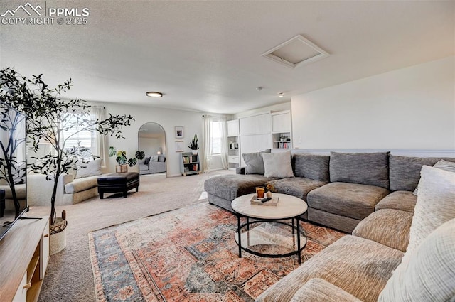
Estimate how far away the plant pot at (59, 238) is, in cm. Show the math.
Opposite edges: (58, 217), (57, 253)
Real size: about 37.8 cm
Apparent size = sqrt((58 - 57)^2 + (253 - 217)^2) = 36 px
Focal length: about 180 px
Depth = focal length * real size / apparent size = 180 * 37.8 / 36 = 189.0 cm
